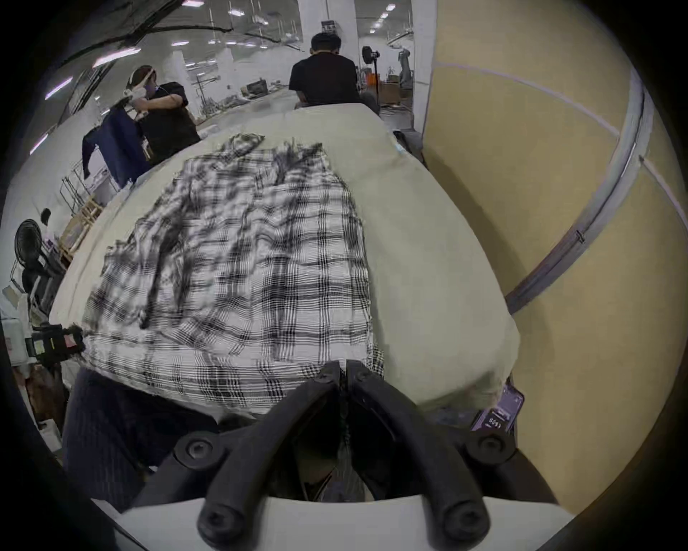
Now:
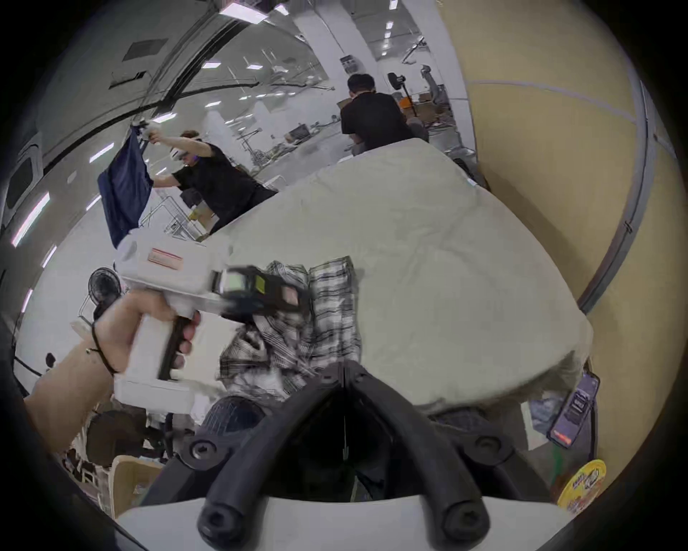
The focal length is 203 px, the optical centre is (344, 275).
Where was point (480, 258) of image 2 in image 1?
[373, 219]
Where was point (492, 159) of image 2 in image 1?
[437, 141]
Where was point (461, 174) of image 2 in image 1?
[391, 140]
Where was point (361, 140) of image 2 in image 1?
[305, 98]
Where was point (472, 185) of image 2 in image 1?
[398, 149]
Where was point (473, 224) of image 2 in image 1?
[380, 183]
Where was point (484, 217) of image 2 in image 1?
[398, 178]
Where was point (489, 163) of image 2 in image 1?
[433, 146]
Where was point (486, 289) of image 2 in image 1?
[368, 260]
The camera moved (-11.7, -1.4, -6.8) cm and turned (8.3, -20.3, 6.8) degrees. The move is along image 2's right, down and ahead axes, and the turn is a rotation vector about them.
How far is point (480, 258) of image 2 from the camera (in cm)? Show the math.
In image 1: (373, 219)
Lens distortion: too large to triangulate
Estimated depth ≈ 29.9 cm
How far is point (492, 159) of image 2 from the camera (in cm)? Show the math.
In image 1: (437, 141)
Lens distortion: too large to triangulate
Estimated depth ≈ 76.4 cm
